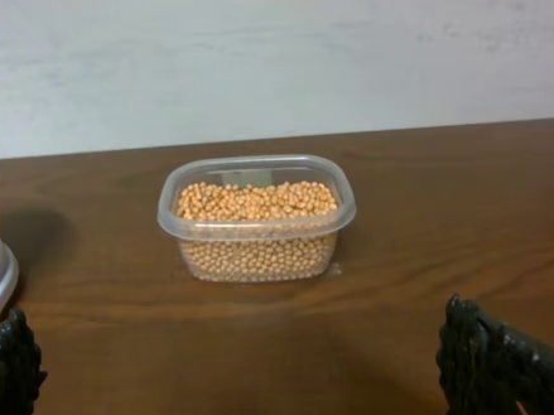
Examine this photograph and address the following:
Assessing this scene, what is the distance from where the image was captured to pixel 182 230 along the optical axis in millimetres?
304

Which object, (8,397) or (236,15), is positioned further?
(236,15)

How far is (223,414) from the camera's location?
0.832ft

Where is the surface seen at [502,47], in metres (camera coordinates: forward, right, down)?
(0.608, 0.314, -0.225)

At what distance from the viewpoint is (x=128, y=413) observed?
0.826ft

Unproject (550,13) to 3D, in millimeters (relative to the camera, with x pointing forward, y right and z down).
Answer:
(594, 368, -263)

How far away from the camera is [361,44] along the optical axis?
1.886 feet

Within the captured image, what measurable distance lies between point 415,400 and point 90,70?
530 millimetres

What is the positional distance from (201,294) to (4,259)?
0.578 ft

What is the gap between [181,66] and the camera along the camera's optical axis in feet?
1.801

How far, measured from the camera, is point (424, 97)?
62.9cm

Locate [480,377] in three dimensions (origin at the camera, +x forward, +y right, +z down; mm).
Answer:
(79, 37, 31)

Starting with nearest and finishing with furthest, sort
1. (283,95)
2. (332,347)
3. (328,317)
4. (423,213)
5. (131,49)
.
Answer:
1. (332,347)
2. (328,317)
3. (423,213)
4. (131,49)
5. (283,95)

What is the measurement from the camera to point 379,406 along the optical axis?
0.261 meters

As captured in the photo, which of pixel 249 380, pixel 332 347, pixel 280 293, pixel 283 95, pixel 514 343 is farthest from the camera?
pixel 283 95

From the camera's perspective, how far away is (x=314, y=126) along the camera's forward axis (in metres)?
0.626

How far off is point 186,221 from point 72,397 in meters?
0.142

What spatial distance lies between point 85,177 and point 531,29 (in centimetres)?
64.5

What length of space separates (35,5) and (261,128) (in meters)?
0.339

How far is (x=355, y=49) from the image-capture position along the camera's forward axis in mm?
576

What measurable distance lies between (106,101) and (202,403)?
44.9cm

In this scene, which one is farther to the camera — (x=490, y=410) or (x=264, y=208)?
(x=264, y=208)

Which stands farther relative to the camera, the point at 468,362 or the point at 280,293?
the point at 280,293
